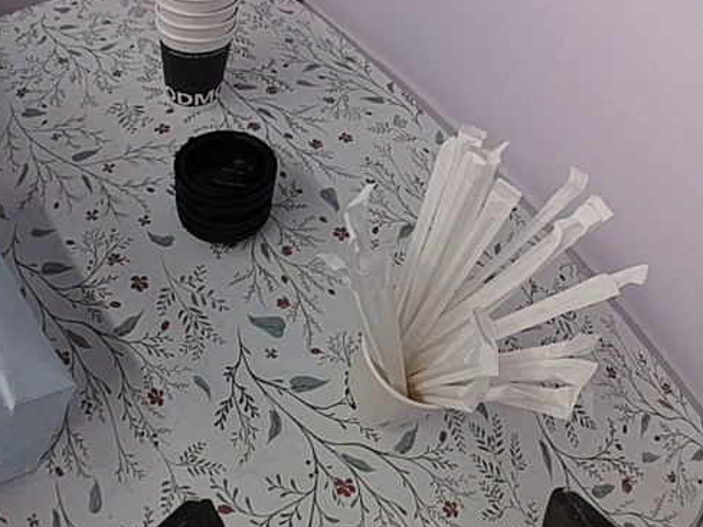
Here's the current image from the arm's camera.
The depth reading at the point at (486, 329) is 19.3 cm.
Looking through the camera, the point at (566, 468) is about 40.2 cm away.
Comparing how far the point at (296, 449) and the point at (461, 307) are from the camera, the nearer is the point at (461, 307).
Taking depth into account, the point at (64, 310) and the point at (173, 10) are 29.3 cm apart.
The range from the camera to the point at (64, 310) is 37.2 cm.
